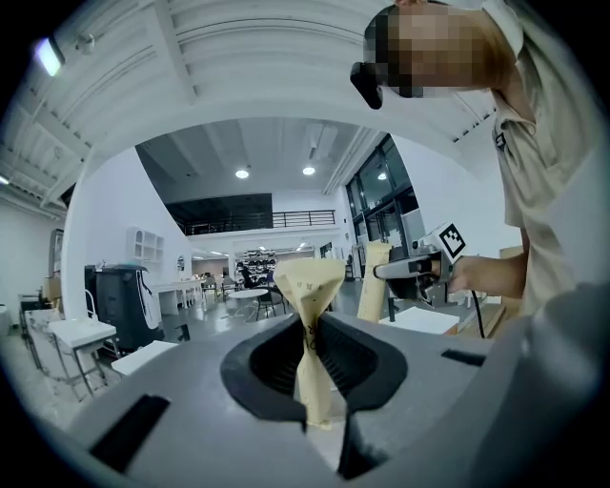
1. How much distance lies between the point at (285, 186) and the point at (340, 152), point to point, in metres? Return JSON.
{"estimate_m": 3.2}
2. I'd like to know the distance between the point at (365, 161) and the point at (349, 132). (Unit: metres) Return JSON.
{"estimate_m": 1.3}
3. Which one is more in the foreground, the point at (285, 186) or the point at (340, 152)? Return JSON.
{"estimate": "point at (340, 152)"}
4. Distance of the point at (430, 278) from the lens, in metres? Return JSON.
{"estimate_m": 0.2}
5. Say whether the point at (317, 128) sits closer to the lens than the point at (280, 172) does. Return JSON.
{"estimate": true}
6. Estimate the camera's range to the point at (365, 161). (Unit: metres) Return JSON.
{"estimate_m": 4.9}
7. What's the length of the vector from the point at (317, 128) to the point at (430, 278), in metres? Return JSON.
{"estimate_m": 5.6}
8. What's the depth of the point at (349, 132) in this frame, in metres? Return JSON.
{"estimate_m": 4.4}
